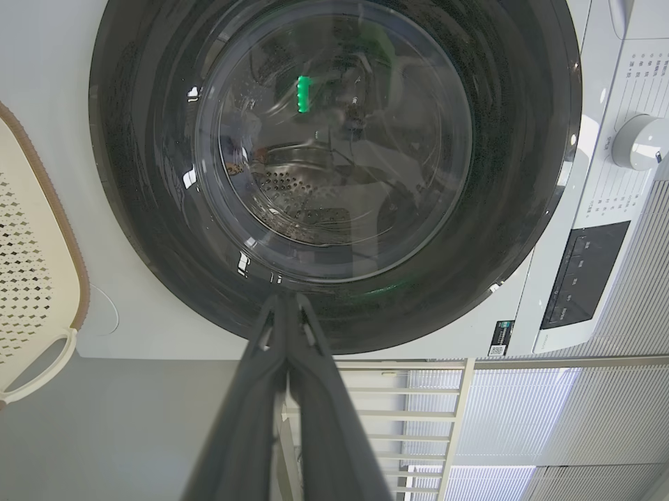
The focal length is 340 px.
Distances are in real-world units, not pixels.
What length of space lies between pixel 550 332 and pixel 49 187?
2.074 feet

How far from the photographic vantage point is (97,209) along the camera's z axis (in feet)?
1.241

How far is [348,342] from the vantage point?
414 millimetres

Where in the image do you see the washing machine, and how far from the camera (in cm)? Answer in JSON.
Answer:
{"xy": [611, 84], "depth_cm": 31.6}

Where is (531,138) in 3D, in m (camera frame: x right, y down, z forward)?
(0.176, -0.101, 0.319)

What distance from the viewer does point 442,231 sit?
14.89 inches

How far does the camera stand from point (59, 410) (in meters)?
0.486

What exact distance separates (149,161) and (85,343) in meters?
0.361

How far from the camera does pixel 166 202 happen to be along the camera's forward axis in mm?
341

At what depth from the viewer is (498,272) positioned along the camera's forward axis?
1.214 ft

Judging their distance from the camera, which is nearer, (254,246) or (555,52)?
(555,52)

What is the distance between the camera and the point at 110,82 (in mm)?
281

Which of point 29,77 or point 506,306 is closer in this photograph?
point 29,77

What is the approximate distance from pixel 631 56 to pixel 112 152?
0.487 meters

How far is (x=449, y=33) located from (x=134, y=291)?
1.545 feet

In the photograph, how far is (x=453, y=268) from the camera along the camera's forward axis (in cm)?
38.1

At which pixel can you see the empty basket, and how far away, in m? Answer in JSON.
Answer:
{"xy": [24, 159], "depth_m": 0.321}

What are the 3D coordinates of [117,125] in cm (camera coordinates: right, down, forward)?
(-20.9, -12.1, 29.9)
